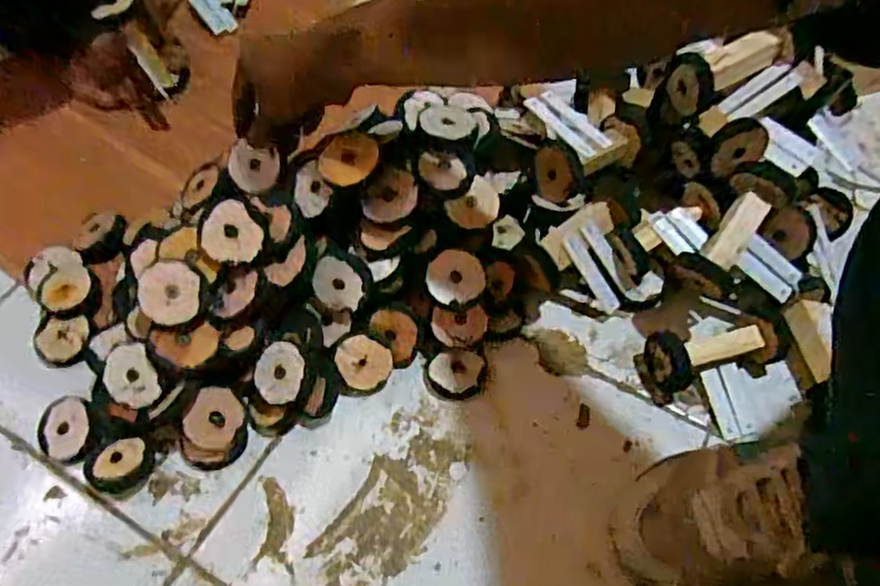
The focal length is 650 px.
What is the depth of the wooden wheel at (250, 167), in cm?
55.7
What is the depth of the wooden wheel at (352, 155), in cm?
50.3
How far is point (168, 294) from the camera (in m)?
0.472
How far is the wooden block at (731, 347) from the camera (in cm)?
54.0
